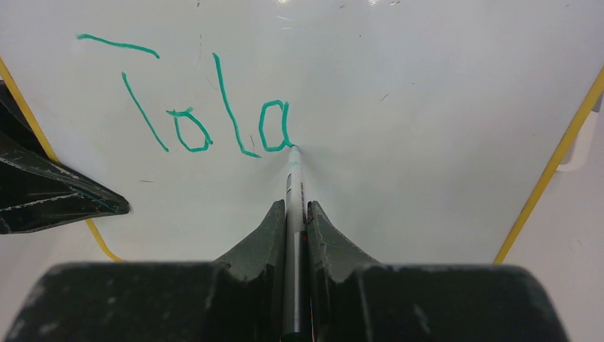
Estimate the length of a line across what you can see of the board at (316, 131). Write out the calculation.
True size ~ 33.6 cm
Edge pixels: (43, 131), (564, 131)
Apparent size = 564 - 43 = 521 px
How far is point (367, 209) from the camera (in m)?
0.234
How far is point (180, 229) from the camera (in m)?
0.264
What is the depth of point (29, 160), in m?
0.216
